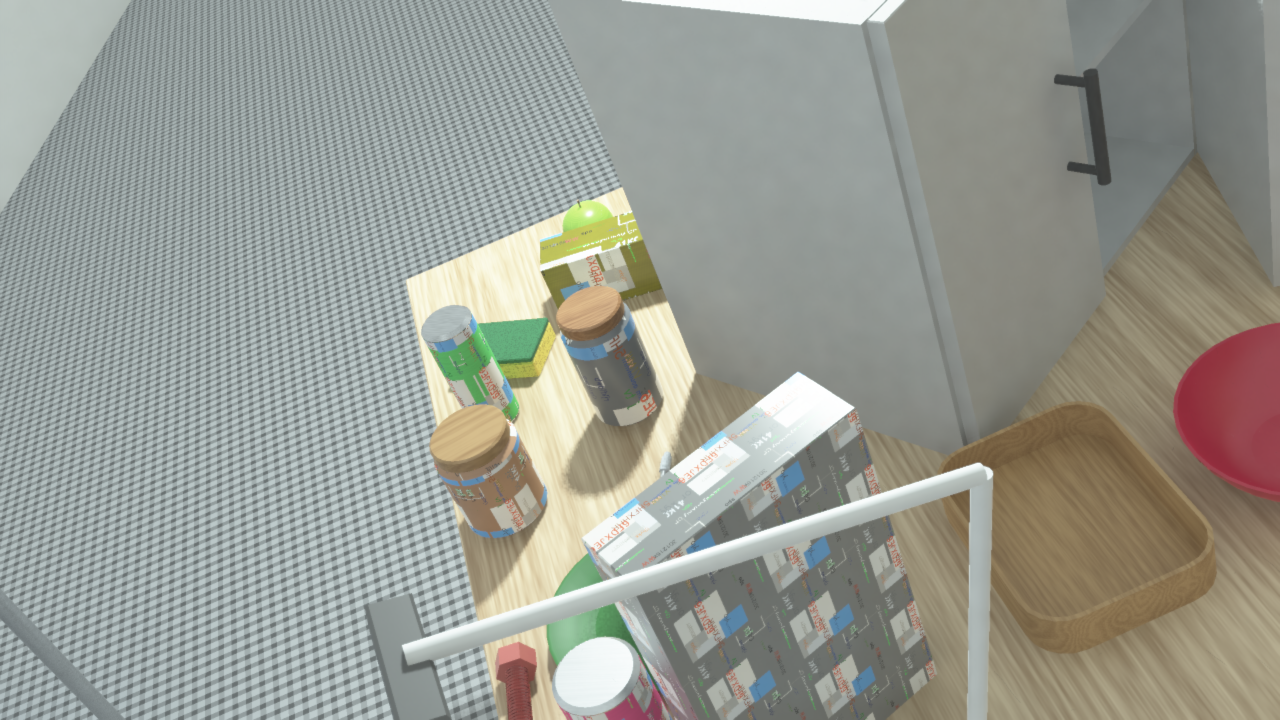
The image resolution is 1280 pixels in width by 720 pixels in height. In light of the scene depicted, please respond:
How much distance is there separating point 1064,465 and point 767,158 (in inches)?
13.88

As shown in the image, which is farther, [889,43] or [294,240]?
[294,240]

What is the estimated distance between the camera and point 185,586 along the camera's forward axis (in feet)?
8.163

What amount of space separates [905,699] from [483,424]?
0.449 metres

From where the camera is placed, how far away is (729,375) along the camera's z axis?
1.335 meters

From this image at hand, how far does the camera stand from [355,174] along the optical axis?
3.443 metres

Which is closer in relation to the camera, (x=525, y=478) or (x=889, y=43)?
(x=889, y=43)

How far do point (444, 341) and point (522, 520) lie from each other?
188 millimetres

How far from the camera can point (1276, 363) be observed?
3.669ft

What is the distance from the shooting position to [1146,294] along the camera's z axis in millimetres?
1257

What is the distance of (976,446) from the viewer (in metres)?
1.137

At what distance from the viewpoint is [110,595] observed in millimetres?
2536

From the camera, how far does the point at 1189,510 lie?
1.028 meters

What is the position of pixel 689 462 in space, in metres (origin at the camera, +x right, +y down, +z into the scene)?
(0.031, 0.064, 0.869)

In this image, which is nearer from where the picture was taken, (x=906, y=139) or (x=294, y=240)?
(x=906, y=139)

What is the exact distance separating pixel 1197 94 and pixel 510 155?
2.132m

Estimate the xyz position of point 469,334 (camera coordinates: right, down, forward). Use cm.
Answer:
(-16.3, -2.4, 133.1)
